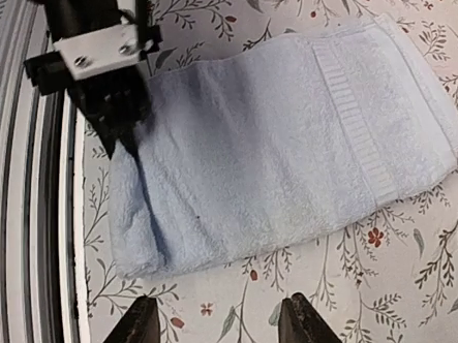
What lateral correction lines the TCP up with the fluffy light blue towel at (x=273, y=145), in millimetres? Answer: Right: 48 millimetres
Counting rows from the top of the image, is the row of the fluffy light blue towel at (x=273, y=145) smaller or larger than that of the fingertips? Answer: Smaller
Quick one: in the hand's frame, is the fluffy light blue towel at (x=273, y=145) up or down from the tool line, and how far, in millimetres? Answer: Down: 48 millimetres
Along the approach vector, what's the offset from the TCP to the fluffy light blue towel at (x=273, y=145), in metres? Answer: 0.194 metres
